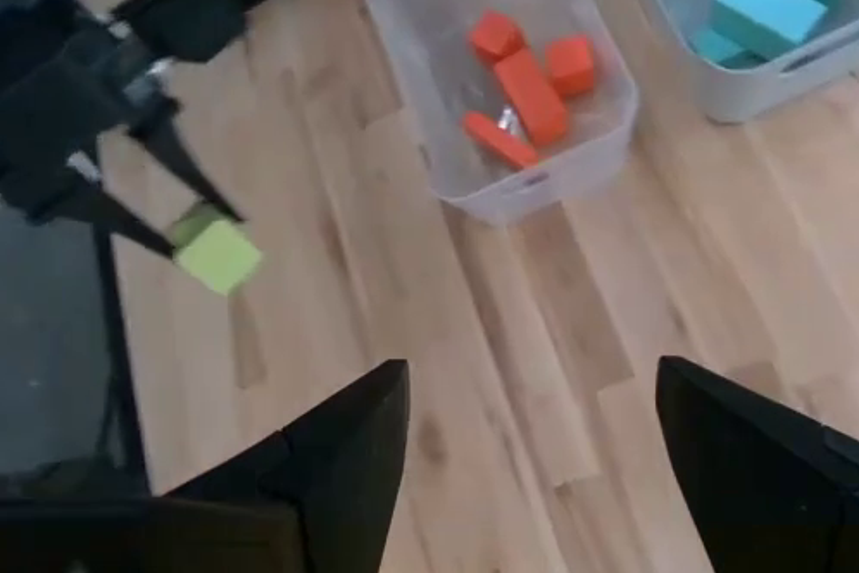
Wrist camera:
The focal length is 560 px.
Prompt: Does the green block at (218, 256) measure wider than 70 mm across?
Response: No.

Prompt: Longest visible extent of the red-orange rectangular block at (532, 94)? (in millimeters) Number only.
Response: 69

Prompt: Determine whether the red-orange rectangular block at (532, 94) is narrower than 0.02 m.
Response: No.

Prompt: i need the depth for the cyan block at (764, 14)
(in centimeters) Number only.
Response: 35.0

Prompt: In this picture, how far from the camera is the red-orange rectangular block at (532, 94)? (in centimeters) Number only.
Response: 39.9

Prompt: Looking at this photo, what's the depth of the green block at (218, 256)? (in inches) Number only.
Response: 10.7

